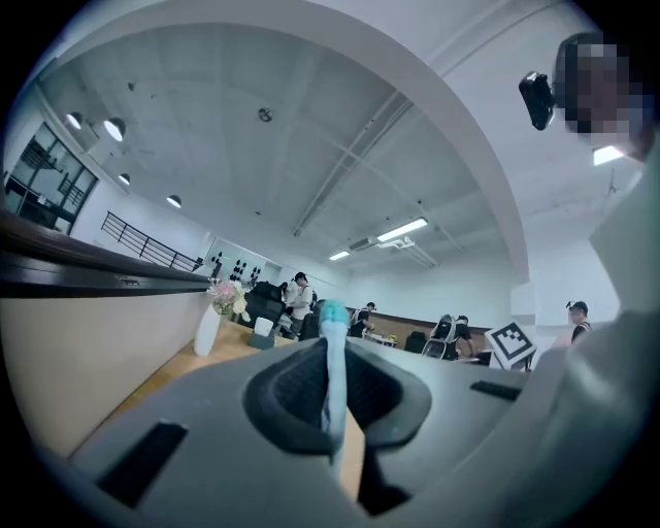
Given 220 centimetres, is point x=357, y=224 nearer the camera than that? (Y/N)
N.

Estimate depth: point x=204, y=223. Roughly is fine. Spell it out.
Four hundred twenty-eight centimetres.

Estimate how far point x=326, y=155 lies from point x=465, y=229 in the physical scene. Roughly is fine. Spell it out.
Three hundred nine centimetres.

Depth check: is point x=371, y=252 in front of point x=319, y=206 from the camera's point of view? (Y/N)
N.

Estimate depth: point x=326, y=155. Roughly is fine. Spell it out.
Two hundred forty-six centimetres.

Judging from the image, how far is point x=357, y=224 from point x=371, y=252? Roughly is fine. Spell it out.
One hundred five centimetres.

